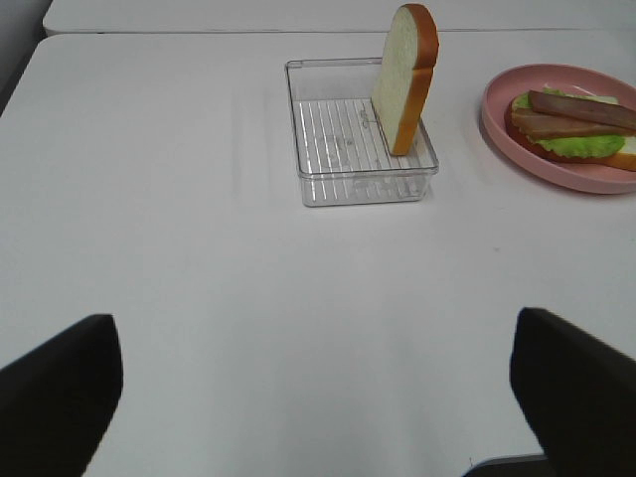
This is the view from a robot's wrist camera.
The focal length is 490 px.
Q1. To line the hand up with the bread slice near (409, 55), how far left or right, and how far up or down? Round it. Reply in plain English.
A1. Shift 9 centimetres right and 5 centimetres up.

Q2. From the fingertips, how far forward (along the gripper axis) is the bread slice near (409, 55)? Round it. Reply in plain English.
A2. Looks like 39 centimetres.

